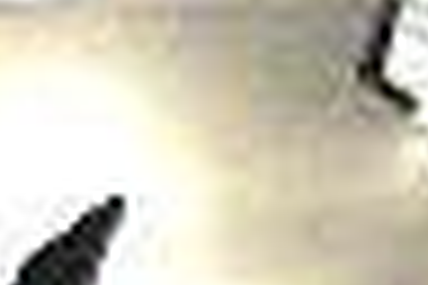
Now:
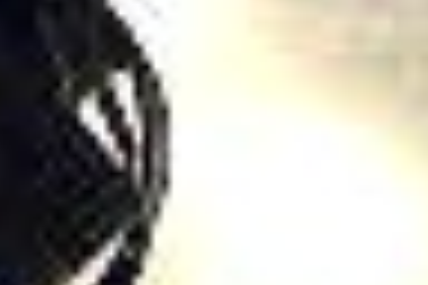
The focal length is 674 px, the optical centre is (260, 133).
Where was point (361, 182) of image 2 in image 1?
[65, 96]
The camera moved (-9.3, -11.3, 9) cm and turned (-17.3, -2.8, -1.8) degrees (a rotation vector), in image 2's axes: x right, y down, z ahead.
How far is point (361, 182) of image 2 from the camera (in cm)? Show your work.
Match in image 1: (65, 96)
Lens distortion: small
With the camera's turn undone = (65, 96) rotated by (17.3, 2.8, 1.8) degrees = (93, -122)
Disparity in y = -122 - 182 = -304 px
Pixels from centre = -122 - 133 = -255 px
Depth = (focal length * move down - pixels from centre * move ahead) / disparity = (674 * (-11.3) - (-255) * 9) / (-304) = (-7616.2 - (-2295)) / (-304) = -5321.2 / (-304) = 17.5 cm
